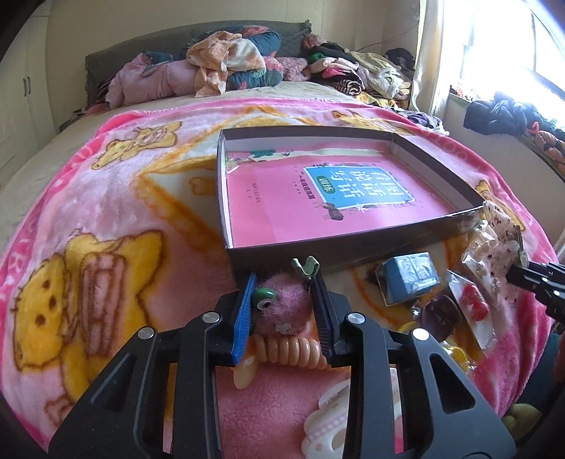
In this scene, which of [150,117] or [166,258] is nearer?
[166,258]

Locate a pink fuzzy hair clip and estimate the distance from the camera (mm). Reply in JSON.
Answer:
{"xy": [283, 311], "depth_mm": 99}

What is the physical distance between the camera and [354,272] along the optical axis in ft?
0.506

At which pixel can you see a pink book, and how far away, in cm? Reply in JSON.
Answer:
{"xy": [318, 201], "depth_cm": 21.6}

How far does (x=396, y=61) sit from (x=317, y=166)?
210.4cm

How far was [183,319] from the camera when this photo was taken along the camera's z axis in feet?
0.388

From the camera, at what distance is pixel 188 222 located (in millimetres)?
188

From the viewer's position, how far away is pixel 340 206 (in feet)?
0.692

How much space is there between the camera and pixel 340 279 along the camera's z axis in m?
0.150

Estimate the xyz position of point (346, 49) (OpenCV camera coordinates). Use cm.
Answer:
(59.8, -163.6, 147.0)

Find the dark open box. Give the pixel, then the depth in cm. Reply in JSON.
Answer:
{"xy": [353, 247], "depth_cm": 13.6}

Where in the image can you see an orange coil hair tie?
(286,353)

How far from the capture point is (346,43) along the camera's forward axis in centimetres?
169.7

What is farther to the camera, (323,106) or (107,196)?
(323,106)

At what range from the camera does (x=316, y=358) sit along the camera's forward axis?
0.100m

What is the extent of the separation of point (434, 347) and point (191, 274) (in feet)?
0.496

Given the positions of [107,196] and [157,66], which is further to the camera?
[157,66]

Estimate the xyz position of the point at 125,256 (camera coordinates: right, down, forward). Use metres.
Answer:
(-0.130, 0.026, 0.146)

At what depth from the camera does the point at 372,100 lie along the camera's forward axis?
4.558 ft

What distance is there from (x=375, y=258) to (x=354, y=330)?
0.329 ft

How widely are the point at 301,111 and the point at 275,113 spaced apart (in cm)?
8.4
